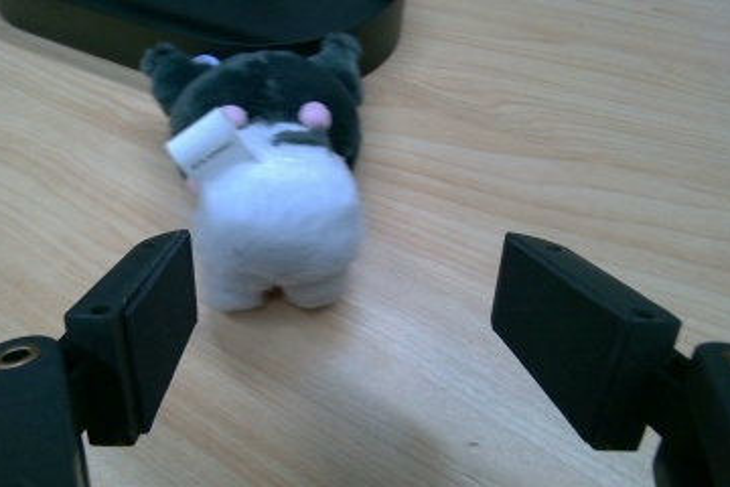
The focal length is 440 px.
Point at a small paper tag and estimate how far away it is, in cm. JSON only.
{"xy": [207, 147], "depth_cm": 11.3}
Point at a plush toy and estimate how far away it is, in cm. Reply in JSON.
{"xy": [276, 222], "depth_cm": 11.6}
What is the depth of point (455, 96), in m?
0.221
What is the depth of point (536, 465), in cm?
12.0
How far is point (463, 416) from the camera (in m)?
0.128
